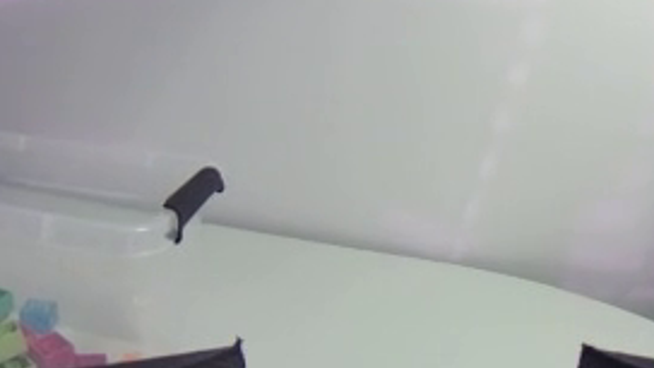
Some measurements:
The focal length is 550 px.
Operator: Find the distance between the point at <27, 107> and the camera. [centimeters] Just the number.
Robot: 83.8
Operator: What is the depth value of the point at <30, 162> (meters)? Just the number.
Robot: 0.468
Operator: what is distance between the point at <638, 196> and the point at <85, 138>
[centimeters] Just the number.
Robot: 88.6
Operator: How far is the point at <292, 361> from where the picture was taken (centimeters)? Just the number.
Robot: 49.7
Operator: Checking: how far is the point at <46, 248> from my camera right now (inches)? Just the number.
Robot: 11.9
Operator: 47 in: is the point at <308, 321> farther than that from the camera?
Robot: No.
